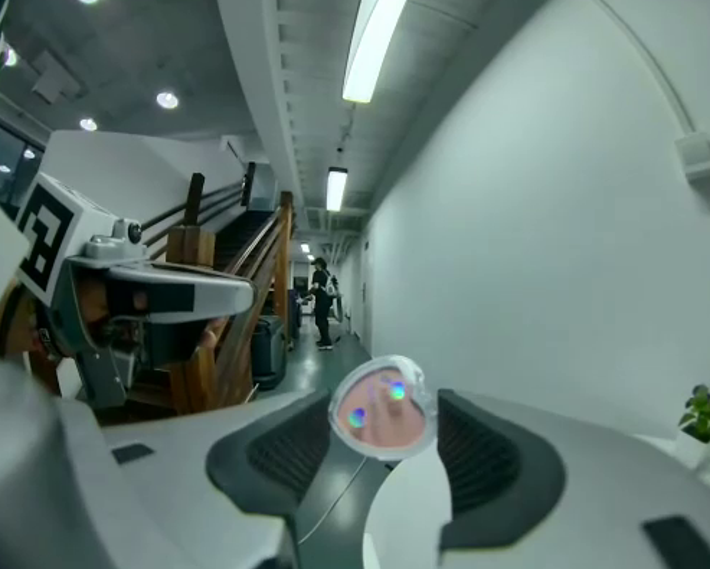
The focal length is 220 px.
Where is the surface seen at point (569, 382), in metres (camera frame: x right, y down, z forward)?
(0.609, 0.293, 0.420)

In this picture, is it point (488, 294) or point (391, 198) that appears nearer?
point (488, 294)

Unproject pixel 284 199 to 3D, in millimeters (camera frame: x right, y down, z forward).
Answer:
(-990, -1160, 2873)

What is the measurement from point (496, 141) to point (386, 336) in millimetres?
2051

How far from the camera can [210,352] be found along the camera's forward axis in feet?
3.01

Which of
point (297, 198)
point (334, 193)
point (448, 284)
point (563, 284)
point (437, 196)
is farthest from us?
point (297, 198)

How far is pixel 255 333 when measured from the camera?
2086 millimetres

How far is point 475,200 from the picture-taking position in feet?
2.94

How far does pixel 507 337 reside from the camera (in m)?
0.70

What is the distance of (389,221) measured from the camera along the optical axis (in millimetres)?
2379

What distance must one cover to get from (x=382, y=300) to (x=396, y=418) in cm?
251.4

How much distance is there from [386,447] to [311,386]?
243.5 centimetres

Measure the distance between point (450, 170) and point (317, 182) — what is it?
2.37 m

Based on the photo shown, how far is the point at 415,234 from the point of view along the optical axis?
1649 millimetres

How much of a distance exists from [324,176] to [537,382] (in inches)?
123.89

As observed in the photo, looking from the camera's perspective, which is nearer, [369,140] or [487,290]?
[487,290]

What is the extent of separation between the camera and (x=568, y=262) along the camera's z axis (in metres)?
0.46

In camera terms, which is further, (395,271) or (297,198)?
(297,198)

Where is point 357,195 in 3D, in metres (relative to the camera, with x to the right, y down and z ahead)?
(0.025, -1.486, 3.480)

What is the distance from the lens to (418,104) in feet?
4.83

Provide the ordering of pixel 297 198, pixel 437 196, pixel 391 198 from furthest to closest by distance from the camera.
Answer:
pixel 297 198 > pixel 391 198 > pixel 437 196

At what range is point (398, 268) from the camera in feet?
6.73

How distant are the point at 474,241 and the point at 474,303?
0.30 m
